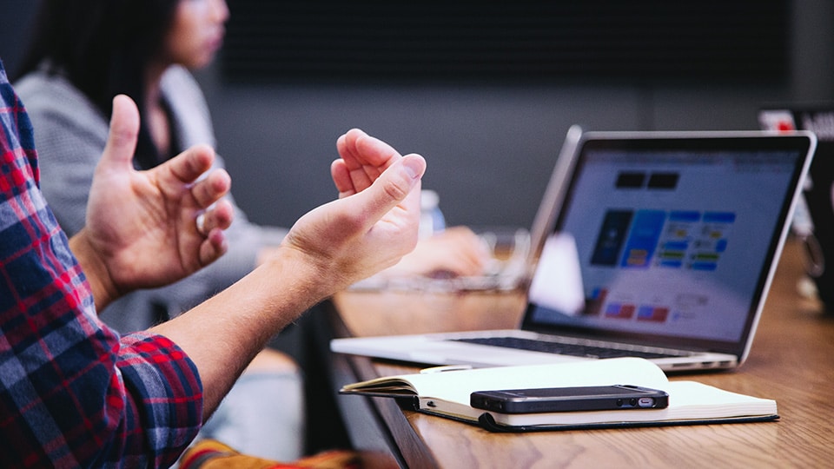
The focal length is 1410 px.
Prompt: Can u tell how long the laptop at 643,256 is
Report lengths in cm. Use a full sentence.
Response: The estimate for the length of the laptop at 643,256 is 42.1 cm.

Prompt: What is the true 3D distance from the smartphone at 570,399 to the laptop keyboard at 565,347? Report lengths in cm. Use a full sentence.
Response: Measured point to point, the smartphone at 570,399 and the laptop keyboard at 565,347 are 25.6 cm apart.

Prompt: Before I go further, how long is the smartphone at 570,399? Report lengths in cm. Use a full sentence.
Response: Along its longest axis, the smartphone at 570,399 measures 12.2 cm.

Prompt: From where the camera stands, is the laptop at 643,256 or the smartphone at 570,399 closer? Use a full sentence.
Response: In the depth comparison of the laptop at 643,256 and the smartphone at 570,399, the closer one is the smartphone.

